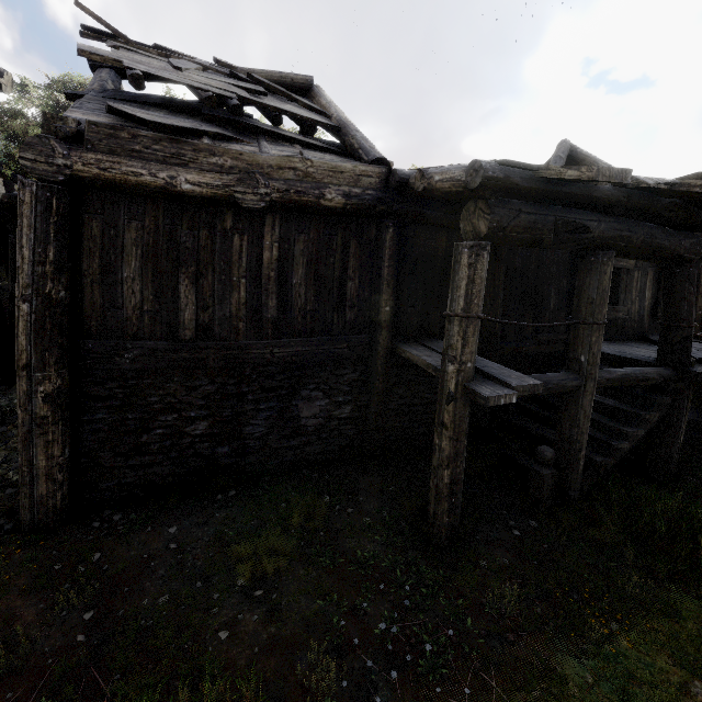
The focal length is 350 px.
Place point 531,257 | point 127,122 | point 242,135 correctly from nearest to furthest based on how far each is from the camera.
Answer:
point 127,122, point 242,135, point 531,257

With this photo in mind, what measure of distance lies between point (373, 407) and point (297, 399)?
4.80ft

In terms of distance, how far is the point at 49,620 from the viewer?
377 centimetres

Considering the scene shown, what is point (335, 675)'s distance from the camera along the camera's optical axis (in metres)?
3.27

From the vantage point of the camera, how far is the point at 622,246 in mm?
5109

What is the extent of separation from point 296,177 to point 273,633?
19.7 feet

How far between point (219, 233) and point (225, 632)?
5.01 metres

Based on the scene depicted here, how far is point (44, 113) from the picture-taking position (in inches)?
179

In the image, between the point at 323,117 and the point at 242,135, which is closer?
the point at 242,135

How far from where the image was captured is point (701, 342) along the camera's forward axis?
30.1ft

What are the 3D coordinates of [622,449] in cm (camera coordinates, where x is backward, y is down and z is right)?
(-591, 165, 457)

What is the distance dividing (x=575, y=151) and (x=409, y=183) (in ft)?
34.1

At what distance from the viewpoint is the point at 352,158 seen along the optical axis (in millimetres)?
6684

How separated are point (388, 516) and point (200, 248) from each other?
16.1ft

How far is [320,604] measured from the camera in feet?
13.1

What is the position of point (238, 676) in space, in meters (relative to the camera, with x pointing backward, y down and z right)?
(-3.09, 2.86, -0.99)

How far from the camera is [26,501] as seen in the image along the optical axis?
15.4ft

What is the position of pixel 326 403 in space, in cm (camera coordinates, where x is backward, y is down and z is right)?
(-630, 93, -44)

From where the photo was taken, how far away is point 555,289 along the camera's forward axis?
7832 millimetres

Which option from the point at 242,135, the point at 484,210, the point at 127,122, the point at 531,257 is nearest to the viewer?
the point at 484,210

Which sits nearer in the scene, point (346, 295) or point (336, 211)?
point (336, 211)

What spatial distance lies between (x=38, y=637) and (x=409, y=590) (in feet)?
12.7

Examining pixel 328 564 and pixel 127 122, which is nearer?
pixel 328 564
